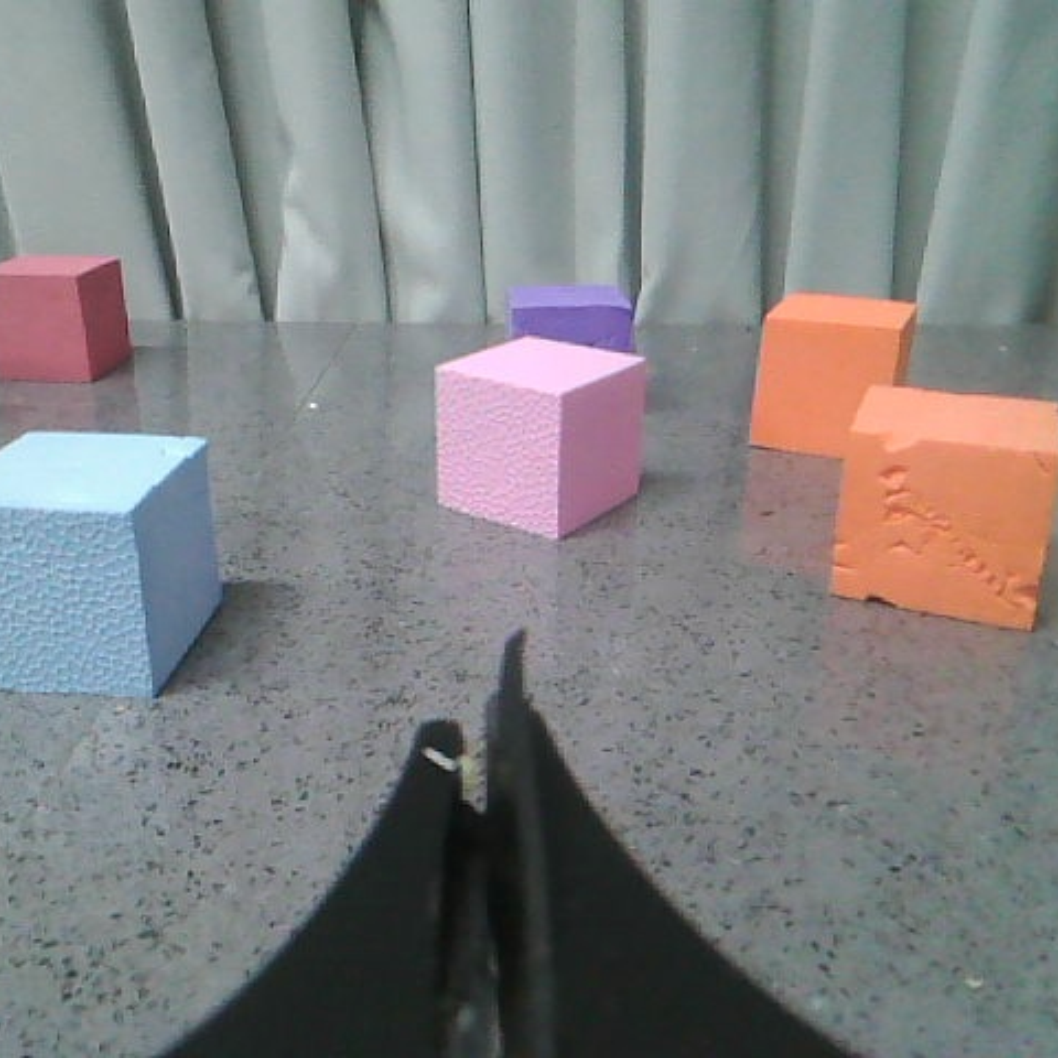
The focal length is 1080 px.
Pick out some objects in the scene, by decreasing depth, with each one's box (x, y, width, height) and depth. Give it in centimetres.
- purple cube: [509, 284, 126, 69], 53.9 cm
- orange cube: [749, 293, 168, 165], 48.9 cm
- pink cube: [436, 337, 210, 201], 40.7 cm

